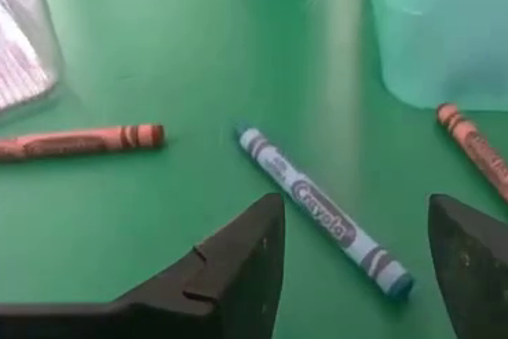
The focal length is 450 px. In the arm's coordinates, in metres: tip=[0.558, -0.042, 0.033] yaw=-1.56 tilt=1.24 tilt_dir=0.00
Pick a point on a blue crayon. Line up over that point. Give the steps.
Blue crayon: pixel (326, 211)
Going straight down, the gripper lands at: (351, 282)
Gap right in the picture ≈ -0.007 m
Gap up in the picture ≈ 0.021 m
Picture right, in the arm's axes = (cos(yaw), sin(yaw)) = (cos(-1.56), sin(-1.56)) = (0.011, -1.000)
Picture up, in the arm's axes = (-sin(yaw), cos(yaw)) = (1.000, 0.011)
Move = gap right × picture right + gap up × picture up = -0.007 × (0.011, -1.000) + 0.021 × (1.000, 0.011) = (0.021, 0.007) m
Goal = tip + move = (0.558, -0.042) + (0.021, 0.007) = (0.579, -0.035) m
Length of the move = √(0.021² + 0.007²) = 0.022 m
Already lined up (within 0.02 m)? 0.022 ≥ 0.02, so no
